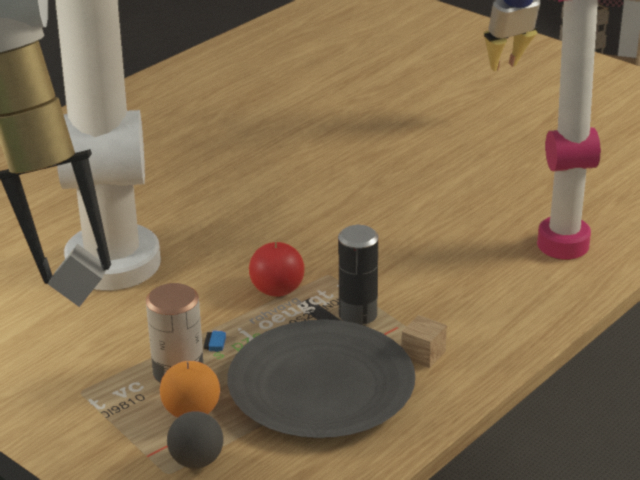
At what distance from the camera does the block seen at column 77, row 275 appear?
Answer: 1.48 m
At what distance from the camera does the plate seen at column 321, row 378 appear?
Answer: 1.80 m
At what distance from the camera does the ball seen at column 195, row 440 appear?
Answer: 1.63 m
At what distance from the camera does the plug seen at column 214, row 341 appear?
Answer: 1.86 m
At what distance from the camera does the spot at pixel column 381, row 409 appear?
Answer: 1.73 m
